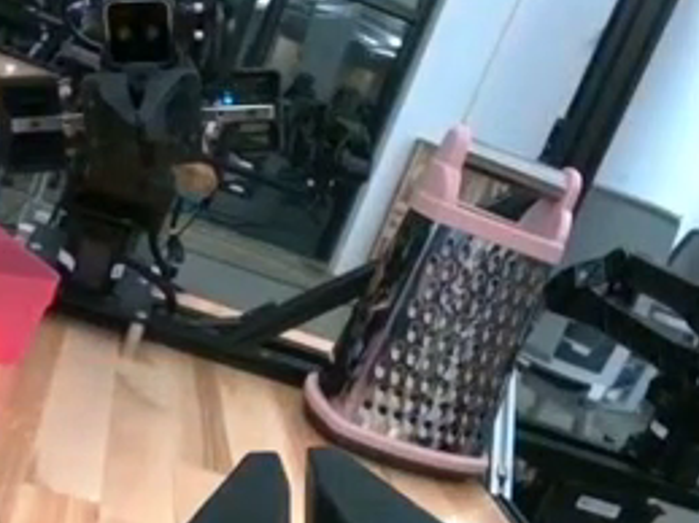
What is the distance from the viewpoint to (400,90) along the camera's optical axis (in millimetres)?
5022

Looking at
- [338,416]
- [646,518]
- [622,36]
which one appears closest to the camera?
[338,416]

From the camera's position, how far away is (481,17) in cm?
492.9

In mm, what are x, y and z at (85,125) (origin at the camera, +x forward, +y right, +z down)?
(572, -177, -91)

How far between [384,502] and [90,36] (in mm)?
553

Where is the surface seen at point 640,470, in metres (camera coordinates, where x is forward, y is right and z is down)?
(0.902, 0.286, 0.210)

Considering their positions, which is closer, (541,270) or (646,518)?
(541,270)

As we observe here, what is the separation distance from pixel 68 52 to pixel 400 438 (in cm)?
37.9

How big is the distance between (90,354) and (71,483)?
8.08 inches

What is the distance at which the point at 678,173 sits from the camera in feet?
14.28

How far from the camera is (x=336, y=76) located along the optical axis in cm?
502.6

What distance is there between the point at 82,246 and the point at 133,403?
182mm

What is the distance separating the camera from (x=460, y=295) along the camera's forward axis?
677 millimetres

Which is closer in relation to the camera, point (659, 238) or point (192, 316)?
point (192, 316)

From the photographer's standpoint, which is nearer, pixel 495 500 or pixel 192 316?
pixel 495 500

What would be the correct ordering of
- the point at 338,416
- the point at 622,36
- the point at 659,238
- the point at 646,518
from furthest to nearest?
1. the point at 659,238
2. the point at 646,518
3. the point at 622,36
4. the point at 338,416

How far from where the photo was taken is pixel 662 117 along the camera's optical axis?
4.35 metres

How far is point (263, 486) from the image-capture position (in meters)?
0.09

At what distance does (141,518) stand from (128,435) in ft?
0.33

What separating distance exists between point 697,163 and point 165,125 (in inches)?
165.27

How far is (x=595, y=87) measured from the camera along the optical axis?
77.8cm

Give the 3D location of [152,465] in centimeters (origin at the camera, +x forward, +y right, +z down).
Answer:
(53.2, -12.4, 12.8)

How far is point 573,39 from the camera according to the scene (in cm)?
495.4
